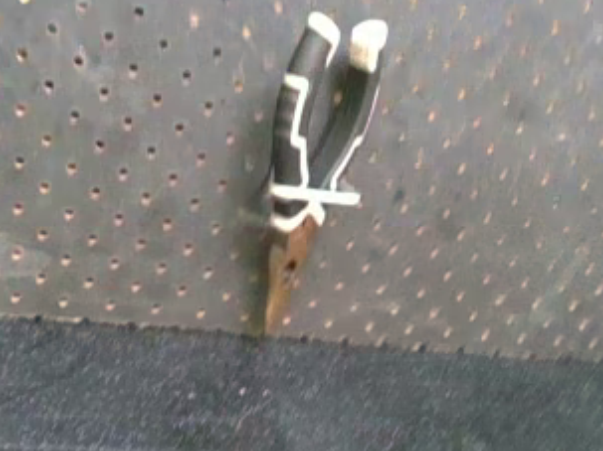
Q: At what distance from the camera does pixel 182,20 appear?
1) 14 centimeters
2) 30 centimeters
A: 2
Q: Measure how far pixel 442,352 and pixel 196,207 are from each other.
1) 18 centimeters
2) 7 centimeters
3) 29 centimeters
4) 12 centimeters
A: 1
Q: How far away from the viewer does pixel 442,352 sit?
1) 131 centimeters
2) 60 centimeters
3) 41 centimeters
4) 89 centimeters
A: 3
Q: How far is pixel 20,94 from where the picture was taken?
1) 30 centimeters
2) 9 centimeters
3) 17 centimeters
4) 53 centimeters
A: 1
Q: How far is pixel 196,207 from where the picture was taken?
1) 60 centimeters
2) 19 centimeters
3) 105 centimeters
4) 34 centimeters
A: 4
